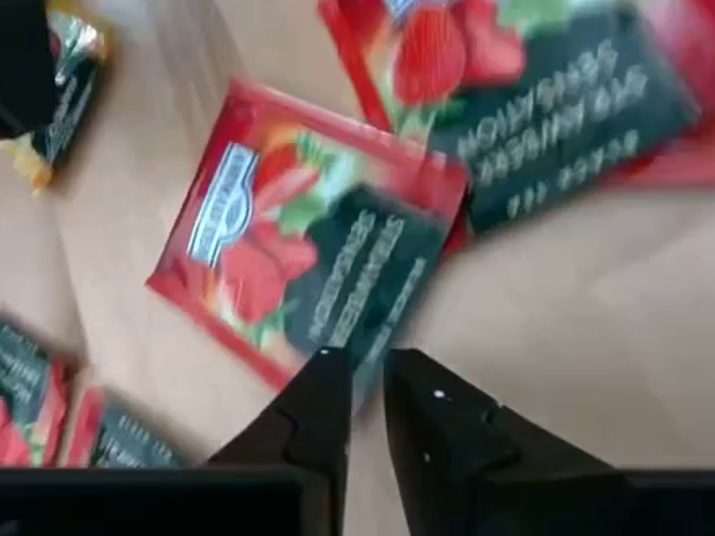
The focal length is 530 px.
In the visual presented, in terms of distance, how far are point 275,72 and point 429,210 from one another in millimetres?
63

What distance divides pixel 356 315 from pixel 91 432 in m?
0.105

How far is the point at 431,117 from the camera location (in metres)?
0.119

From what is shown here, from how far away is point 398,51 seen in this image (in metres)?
0.124

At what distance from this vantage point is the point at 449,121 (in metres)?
0.117

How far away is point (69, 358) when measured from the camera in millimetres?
179

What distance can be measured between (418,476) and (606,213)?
0.061 m

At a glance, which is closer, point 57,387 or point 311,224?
point 311,224

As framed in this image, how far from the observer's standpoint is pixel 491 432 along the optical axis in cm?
6.8

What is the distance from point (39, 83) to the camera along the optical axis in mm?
137

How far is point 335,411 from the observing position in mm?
73

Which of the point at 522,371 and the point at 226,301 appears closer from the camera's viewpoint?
the point at 522,371

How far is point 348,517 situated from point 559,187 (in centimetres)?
8.7

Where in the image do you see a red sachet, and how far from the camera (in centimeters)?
(312, 241), 13.2 centimeters

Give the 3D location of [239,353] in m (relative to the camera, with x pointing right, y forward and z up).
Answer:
(-0.032, 0.141, -0.023)

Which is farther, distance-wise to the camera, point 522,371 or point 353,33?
point 353,33

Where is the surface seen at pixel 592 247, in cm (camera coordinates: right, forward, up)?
(4.5, 10.5, 0.4)

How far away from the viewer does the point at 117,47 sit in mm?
182
